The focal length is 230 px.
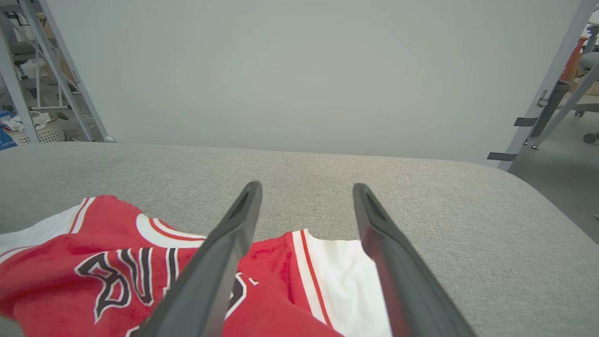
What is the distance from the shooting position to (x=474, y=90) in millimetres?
480

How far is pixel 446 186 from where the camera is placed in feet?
1.078

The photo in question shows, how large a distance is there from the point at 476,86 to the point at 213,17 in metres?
0.583

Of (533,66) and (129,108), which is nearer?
(533,66)

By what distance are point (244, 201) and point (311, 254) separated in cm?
14.8

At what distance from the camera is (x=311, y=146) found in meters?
0.628

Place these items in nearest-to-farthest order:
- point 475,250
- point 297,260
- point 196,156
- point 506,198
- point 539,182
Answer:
1. point 297,260
2. point 475,250
3. point 506,198
4. point 196,156
5. point 539,182

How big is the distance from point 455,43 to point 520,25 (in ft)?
0.370

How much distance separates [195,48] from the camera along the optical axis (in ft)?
1.774

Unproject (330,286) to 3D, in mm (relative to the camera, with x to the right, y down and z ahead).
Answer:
(27, 102, 197)

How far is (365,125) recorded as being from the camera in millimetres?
567

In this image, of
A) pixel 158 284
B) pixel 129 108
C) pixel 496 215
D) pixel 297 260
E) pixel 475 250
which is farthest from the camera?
pixel 129 108

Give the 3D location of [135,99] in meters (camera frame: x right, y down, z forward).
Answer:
(-0.473, -0.195, 0.654)

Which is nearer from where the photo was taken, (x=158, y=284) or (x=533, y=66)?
(x=158, y=284)

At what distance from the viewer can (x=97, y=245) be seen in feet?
0.626

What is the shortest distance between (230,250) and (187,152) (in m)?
0.393

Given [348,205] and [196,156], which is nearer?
[348,205]

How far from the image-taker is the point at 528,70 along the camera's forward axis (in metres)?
0.440

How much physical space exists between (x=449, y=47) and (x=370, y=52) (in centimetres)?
15.2

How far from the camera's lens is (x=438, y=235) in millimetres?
249

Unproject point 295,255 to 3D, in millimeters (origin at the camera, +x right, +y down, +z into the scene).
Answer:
(-3, 82, 213)

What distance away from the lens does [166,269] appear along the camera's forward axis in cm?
17.0

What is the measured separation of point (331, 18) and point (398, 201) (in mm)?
383
